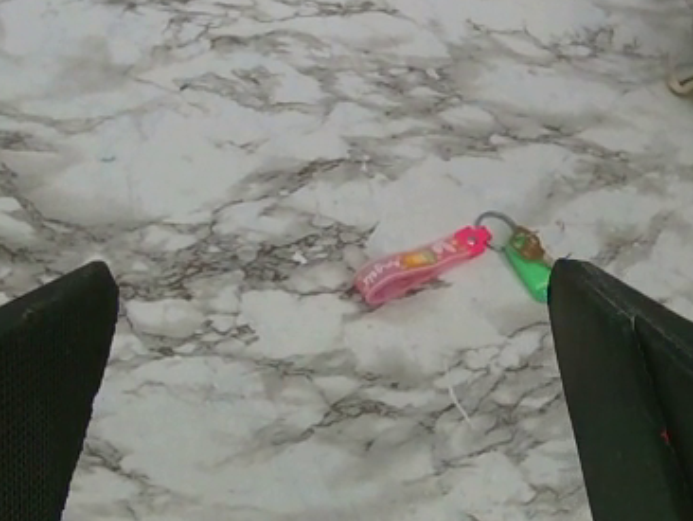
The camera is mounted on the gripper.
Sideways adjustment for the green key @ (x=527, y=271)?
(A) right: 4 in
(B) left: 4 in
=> A
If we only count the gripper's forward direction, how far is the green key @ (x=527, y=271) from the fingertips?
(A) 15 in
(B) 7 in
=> B
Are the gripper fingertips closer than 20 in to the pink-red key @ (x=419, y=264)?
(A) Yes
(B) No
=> A
